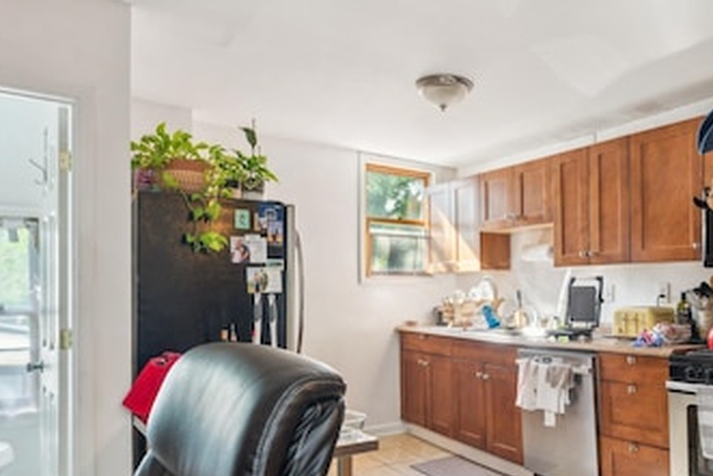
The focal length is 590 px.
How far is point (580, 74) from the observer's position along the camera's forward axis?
3225mm

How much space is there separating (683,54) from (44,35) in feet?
9.46

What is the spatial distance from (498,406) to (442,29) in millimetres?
2490

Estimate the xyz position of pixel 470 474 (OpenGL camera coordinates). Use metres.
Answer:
(0.81, -1.67, -3.89)

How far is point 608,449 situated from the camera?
123 inches

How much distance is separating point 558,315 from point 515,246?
2.53ft

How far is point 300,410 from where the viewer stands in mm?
983

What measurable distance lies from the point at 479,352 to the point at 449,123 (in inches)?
65.6

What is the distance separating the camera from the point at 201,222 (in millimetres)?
2899

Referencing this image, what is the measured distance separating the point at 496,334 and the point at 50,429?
2.80m

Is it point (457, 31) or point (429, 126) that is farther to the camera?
point (429, 126)

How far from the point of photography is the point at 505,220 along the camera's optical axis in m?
4.60

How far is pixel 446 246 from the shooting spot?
514 centimetres

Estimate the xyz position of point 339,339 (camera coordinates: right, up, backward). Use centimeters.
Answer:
(-12, -86, -487)

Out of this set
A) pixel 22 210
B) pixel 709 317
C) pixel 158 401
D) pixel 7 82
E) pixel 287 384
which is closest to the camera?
pixel 287 384

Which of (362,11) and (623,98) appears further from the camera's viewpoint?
(623,98)

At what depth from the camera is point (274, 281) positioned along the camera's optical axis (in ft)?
9.87

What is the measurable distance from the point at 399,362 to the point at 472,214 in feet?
4.79

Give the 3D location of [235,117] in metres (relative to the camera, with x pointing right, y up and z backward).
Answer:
(-0.79, 0.80, -4.30)

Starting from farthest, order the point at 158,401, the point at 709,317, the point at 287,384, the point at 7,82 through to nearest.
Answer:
the point at 709,317
the point at 7,82
the point at 158,401
the point at 287,384

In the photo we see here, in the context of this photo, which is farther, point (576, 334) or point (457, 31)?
point (576, 334)

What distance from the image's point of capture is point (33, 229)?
150 inches

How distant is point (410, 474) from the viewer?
393cm
